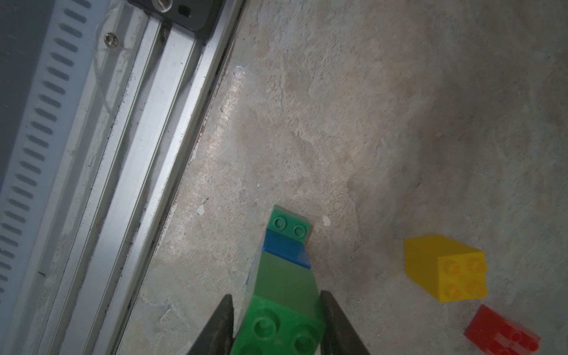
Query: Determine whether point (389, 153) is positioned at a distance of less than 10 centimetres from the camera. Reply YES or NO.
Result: NO
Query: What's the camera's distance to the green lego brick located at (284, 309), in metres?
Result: about 0.074 metres
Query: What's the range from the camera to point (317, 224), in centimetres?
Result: about 17.6 centimetres
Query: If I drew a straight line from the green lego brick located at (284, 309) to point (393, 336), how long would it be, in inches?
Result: about 6.9 inches
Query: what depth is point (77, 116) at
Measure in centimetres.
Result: about 16.7 centimetres
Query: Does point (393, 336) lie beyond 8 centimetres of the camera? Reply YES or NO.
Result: YES
